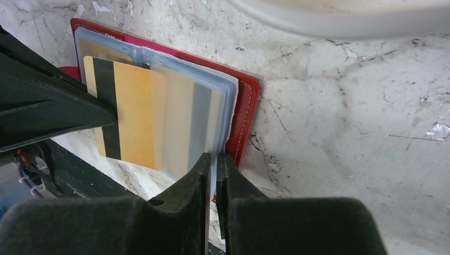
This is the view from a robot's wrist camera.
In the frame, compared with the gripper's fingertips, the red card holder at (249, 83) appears higher.
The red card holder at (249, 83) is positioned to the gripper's right.
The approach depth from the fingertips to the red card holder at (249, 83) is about 1.7 centimetres.
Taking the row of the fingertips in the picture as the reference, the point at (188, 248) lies below it.
